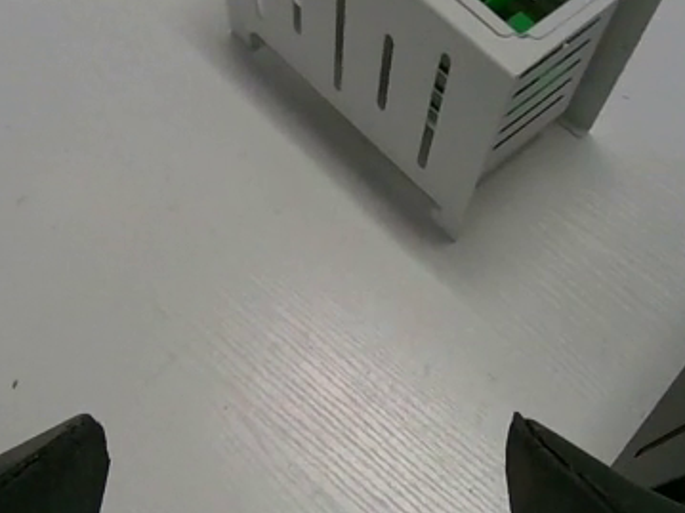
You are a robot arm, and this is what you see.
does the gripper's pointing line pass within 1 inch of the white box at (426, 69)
no

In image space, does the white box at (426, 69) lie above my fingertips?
yes

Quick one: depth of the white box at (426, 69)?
around 12.4 inches

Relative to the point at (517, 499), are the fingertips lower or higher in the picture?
higher

